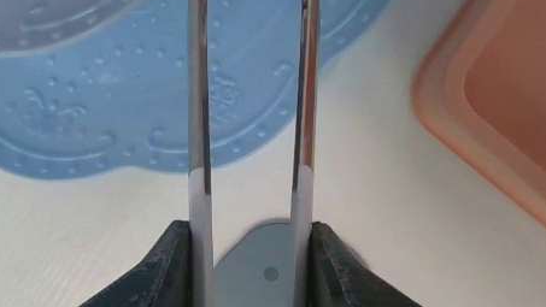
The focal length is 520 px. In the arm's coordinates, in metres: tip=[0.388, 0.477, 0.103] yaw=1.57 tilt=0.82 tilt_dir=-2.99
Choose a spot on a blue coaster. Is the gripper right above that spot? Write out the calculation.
Blue coaster: at (76, 112)
Where the gripper would land: (285, 194)
Error right in the image ≈ -0.096 m
Error up in the image ≈ 0.037 m
Image right, in the arm's axes = (cos(yaw), sin(yaw)) = (cos(1.57), sin(1.57)) = (0.001, 1.000)
Image up, in the arm's axes = (-sin(yaw), cos(yaw)) = (-1.000, 0.001)
Move = error right · image right + error up · image up = -0.096 · (0.001, 1.000) + 0.037 · (-1.000, 0.001) = (-0.037, -0.096) m
Target = tip + move = (0.388, 0.477) + (-0.037, -0.096) = (0.351, 0.381) m
Length of the move = √((-0.037)² + (-0.096)²) = 0.103 m
Lined up (within 0.02 m)? 0.103 ≥ 0.02, so no
